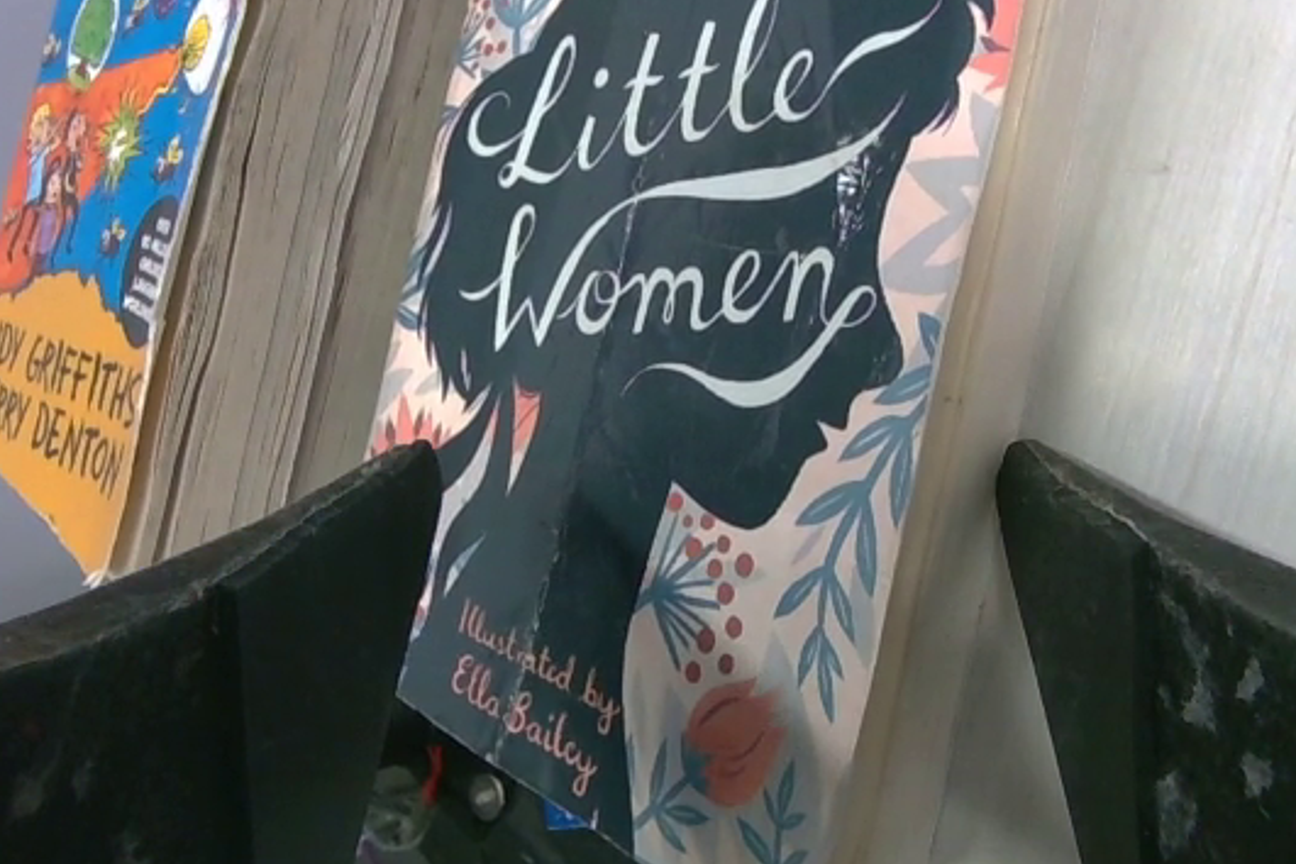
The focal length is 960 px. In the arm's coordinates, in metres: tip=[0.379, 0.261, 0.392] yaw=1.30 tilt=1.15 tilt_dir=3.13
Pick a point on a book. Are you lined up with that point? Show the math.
Book: pixel (735, 93)
Spot straight below the gripper: (714, 464)
Gap right in the image ≈ 0.005 m
Gap up in the image ≈ 0.060 m
Image right, in the arm's axes = (cos(yaw), sin(yaw)) = (cos(1.30), sin(1.30)) = (0.267, 0.964)
Image up, in the arm's axes = (-sin(yaw), cos(yaw)) = (-0.964, 0.267)
Move = gap right × image right + gap up × image up = 0.005 × (0.267, 0.964) + 0.060 × (-0.964, 0.267) = (-0.057, 0.021) m
New position = tip + move = (0.379, 0.261) + (-0.057, 0.021) = (0.322, 0.282) m
Distance to move = √((-0.057)² + 0.021²) = 0.061 m
Lined up (within 0.02 m)? 0.061 ≥ 0.02, so no
